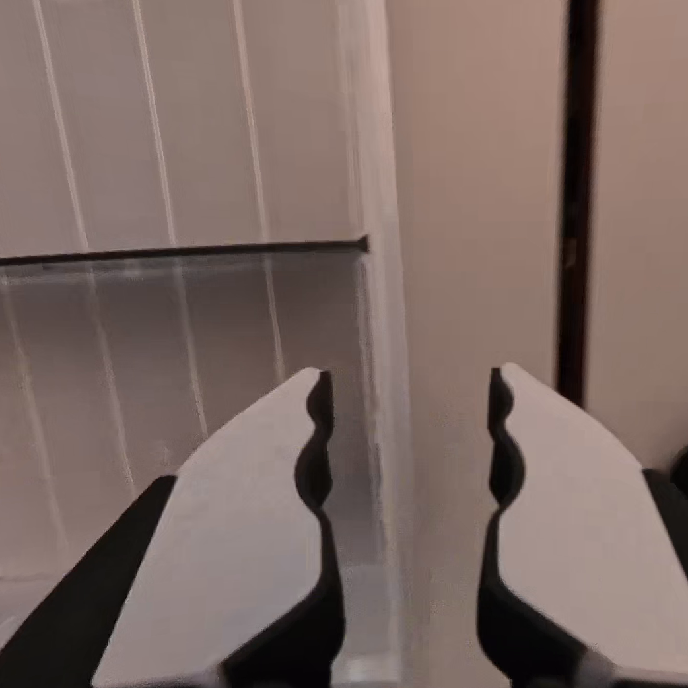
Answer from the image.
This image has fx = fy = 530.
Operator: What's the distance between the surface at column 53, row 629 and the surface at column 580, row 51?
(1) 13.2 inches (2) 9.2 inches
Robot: (2) 9.2 inches
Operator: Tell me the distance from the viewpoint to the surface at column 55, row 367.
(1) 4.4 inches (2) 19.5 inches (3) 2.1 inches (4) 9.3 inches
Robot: (4) 9.3 inches
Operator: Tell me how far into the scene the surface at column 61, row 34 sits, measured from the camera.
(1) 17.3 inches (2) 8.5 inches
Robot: (2) 8.5 inches
